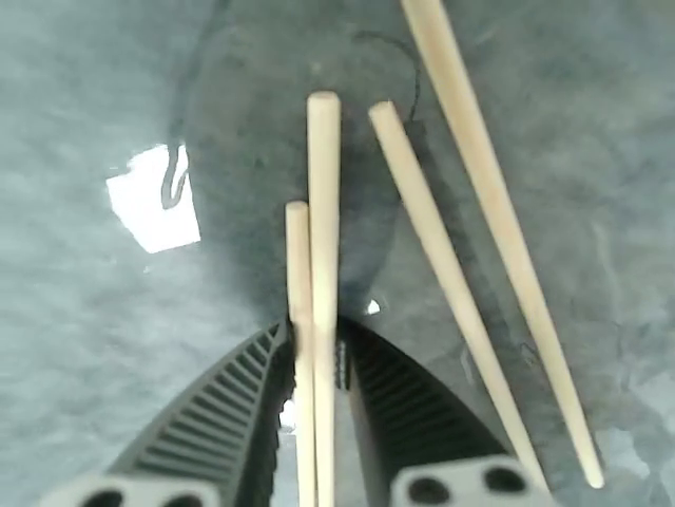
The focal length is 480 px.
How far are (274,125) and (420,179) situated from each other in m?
0.030

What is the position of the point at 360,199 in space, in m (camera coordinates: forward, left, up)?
(0.096, -0.005, 0.011)

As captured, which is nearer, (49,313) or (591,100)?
(591,100)

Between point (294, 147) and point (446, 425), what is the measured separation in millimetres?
58

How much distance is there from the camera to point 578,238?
10.5cm

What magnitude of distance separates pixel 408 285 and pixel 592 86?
0.053 m

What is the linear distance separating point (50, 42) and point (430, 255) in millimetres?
79

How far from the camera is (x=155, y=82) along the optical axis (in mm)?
80

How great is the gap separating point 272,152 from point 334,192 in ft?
0.046

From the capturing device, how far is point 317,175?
9.0 centimetres

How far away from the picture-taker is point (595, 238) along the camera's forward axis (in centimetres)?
10.5

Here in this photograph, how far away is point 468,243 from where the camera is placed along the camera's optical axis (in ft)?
0.342

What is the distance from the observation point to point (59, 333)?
0.114m

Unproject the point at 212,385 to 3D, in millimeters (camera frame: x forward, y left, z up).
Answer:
(98, 25, -27)

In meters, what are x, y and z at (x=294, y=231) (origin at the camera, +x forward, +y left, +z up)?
(0.099, 0.008, 0.005)

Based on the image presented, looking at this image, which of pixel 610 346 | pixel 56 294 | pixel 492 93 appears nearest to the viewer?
pixel 492 93

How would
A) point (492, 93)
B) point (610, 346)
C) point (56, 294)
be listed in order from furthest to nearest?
point (610, 346)
point (56, 294)
point (492, 93)

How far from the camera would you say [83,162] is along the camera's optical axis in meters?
0.088

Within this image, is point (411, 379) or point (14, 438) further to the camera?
point (14, 438)

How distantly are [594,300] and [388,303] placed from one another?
2.00 inches

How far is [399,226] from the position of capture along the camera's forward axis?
0.329 feet

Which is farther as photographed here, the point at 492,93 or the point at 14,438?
the point at 14,438

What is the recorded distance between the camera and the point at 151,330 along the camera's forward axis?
4.52 inches
